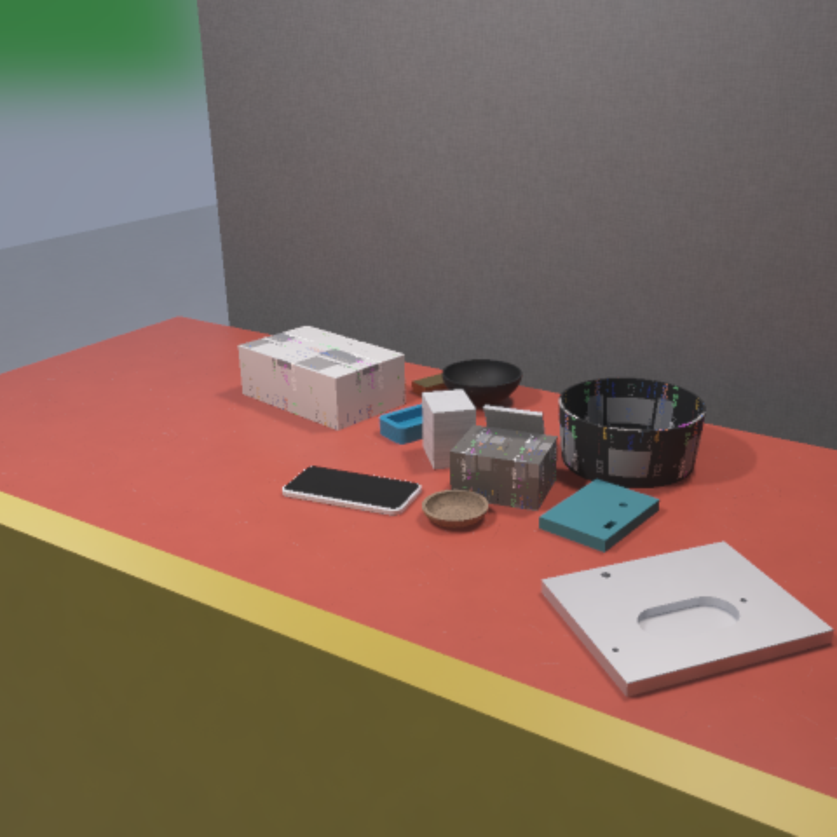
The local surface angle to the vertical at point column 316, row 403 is 0°.
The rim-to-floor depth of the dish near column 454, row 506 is 1.3 centimetres.
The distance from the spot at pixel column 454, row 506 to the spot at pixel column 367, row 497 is 9.4 centimetres.
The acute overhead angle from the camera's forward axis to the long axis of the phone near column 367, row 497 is 66°.
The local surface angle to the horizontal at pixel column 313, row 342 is 0°.
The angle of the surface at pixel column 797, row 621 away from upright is 90°.
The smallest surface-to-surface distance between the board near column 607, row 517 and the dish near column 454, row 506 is 5.4 centimetres.
